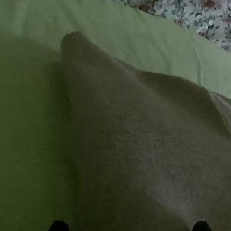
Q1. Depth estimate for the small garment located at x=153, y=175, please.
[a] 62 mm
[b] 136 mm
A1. b

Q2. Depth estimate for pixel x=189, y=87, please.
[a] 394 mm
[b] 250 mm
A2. b

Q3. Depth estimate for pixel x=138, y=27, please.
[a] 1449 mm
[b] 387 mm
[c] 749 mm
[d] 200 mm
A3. b

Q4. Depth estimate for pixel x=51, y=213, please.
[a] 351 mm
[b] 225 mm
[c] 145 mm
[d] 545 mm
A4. c

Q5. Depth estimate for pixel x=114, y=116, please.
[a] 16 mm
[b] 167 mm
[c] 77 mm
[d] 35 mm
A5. b

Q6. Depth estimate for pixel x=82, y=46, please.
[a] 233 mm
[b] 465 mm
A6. a

